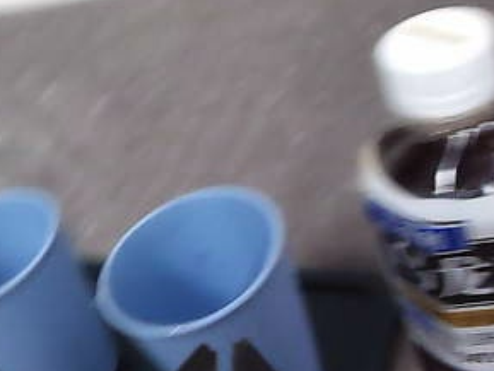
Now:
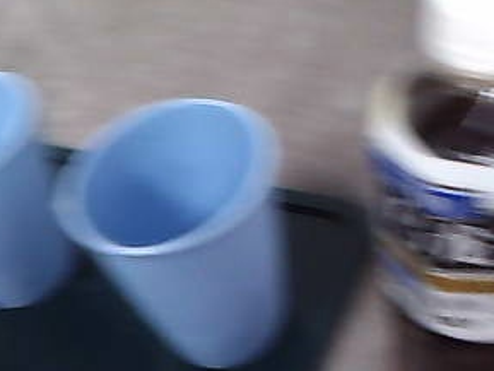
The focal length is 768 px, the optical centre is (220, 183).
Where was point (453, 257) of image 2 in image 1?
[460, 291]
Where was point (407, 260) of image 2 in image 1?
[421, 301]
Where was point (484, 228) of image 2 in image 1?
[480, 257]
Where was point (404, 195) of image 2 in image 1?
[402, 238]
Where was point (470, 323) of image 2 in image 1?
[492, 357]
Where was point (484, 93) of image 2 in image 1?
[451, 136]
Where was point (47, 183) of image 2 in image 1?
[86, 291]
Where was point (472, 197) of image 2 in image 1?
[459, 228]
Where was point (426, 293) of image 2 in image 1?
[445, 331]
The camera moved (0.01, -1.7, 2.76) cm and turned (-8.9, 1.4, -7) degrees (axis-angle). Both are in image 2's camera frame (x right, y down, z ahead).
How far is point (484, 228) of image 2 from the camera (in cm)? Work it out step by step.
Match in image 1: (480, 257)
Lens distortion: small
With the camera's turn undone = (480, 257) rotated by (8.9, -1.4, 7) degrees = (454, 167)
Shift in y = 167 - 228 = -61 px
Pixels from centre = 167 - 183 = -16 px
Depth = (focal length × move down - pixels from centre × move ahead) / shift = (768 × (-1.7) - (-16) × 2.76) / (-61) = (-1305.6 - (-44.16)) / (-61) = -1261.44 / (-61) = 20.7 cm
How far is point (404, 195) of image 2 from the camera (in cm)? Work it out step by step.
Match in image 1: (402, 238)
Lens distortion: small
With the camera's turn undone = (402, 238) rotated by (8.9, -1.4, 7) degrees = (381, 139)
Shift in y = 139 - 195 = -56 px
Pixels from centre = 139 - 183 = -44 px
Depth = (focal length × move down - pixels from centre × move ahead) / shift = (768 × (-1.7) - (-44) × 2.76) / (-56) = (-1305.6 - (-121.44)) / (-56) = -1184.16 / (-56) = 21.1 cm
